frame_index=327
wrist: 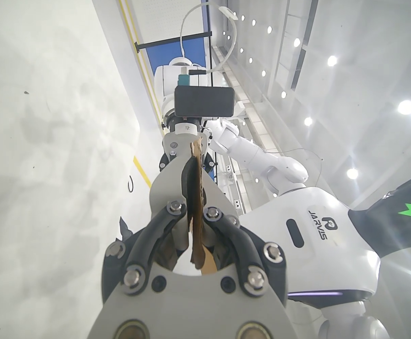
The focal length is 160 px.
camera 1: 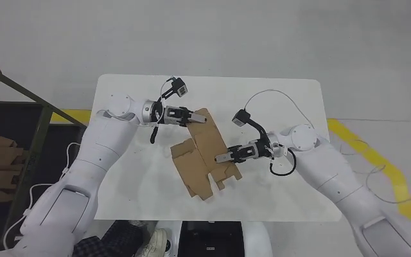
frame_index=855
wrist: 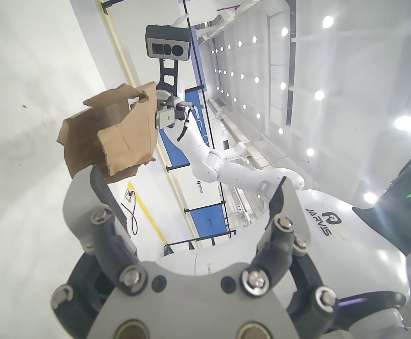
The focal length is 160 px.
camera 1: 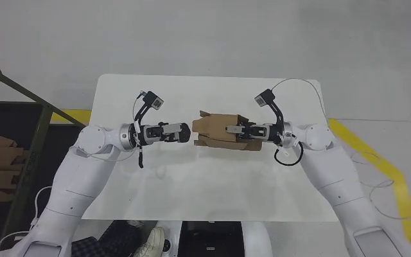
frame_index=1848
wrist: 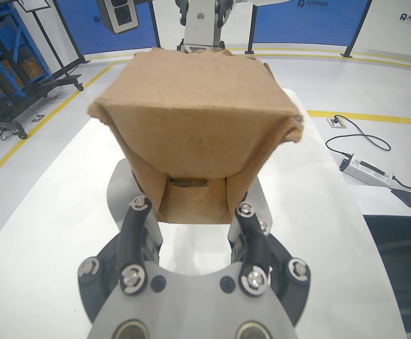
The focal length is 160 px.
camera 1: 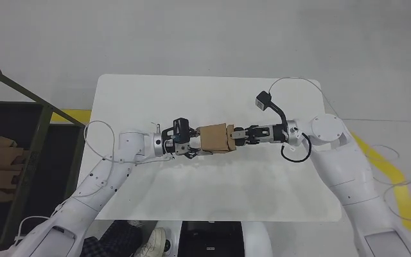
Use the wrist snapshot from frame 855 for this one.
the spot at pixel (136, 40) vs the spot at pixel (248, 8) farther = the spot at pixel (248, 8)
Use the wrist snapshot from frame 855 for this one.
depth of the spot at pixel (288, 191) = 10.6 centimetres
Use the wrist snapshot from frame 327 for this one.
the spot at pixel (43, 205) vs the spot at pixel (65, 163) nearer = the spot at pixel (43, 205)
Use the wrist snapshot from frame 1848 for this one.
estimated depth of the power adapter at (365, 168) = 97.7 centimetres
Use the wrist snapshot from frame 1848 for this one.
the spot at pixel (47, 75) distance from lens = 204.6 centimetres
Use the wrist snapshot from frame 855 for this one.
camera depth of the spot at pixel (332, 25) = 302.9 centimetres
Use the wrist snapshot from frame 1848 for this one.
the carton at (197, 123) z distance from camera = 5.9 centimetres
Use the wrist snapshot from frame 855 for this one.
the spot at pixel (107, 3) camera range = 200.0 centimetres
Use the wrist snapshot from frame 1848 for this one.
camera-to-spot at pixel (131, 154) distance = 6.9 centimetres
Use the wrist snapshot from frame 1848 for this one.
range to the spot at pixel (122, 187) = 9.2 centimetres
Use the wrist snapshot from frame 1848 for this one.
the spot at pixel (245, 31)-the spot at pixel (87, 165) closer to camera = the spot at pixel (87, 165)
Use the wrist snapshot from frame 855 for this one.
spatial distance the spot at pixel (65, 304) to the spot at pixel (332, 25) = 488.9 centimetres
